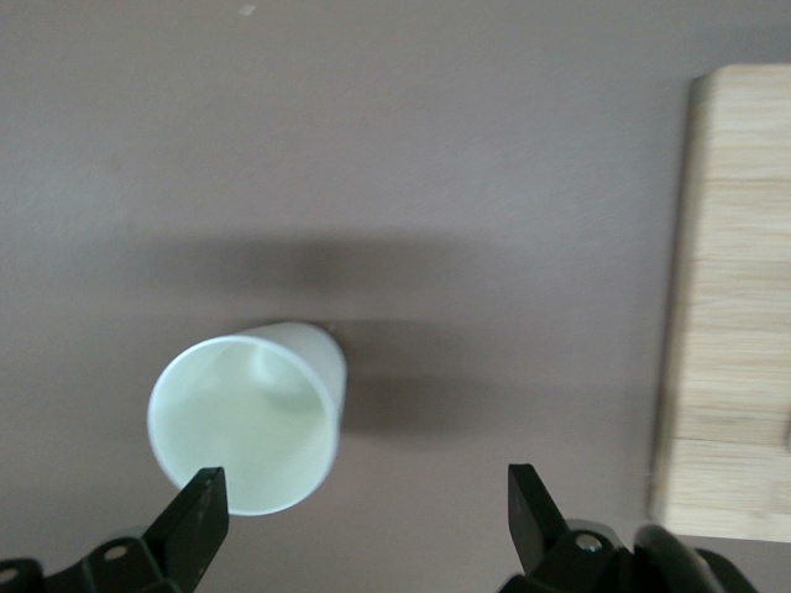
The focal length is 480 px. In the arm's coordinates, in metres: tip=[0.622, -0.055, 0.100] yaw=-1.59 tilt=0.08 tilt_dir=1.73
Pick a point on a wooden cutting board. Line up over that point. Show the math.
Wooden cutting board: pixel (723, 454)
Where the gripper would land: (391, 381)
Offset right in the image ≈ 0.174 m
Offset up in the image ≈ -0.035 m
Image right, in the arm's axes = (cos(yaw), sin(yaw)) = (cos(-1.59), sin(-1.59)) = (-0.019, -1.000)
Image up, in the arm's axes = (-sin(yaw), cos(yaw)) = (1.000, -0.019)
Move = offset right × image right + offset up × image up = 0.174 × (-0.019, -1.000) + (-0.035) × (1.000, -0.019) = (-0.038, -0.173) m
Goal = tip + move = (0.622, -0.055) + (-0.038, -0.173) = (0.584, -0.228) m
Distance to move = √((-0.038)² + (-0.173)²) = 0.177 m
Lined up before moving (within 0.02 m)? 0.177 ≥ 0.02, so no
